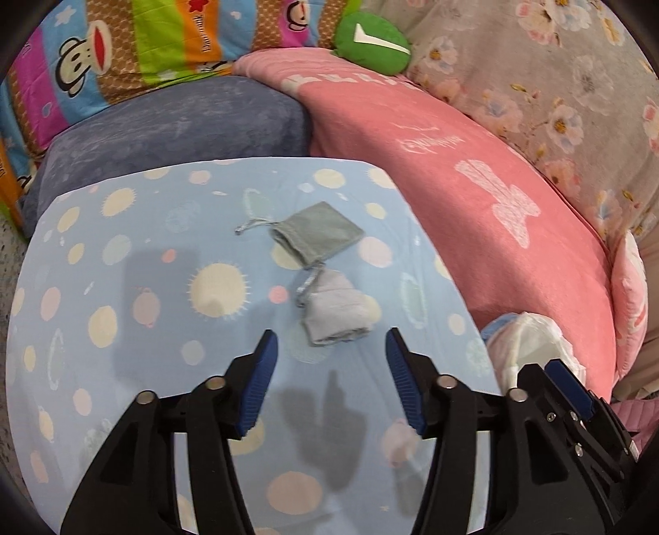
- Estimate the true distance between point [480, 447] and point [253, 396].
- 11.5 in
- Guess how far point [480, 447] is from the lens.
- 8.0 in
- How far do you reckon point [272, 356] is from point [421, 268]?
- 10.7 in
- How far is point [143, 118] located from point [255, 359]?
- 27.2 in
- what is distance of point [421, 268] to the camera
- 13.0 in
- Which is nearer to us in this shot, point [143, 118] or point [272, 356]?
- Point [272, 356]
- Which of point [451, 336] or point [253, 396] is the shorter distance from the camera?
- Point [253, 396]
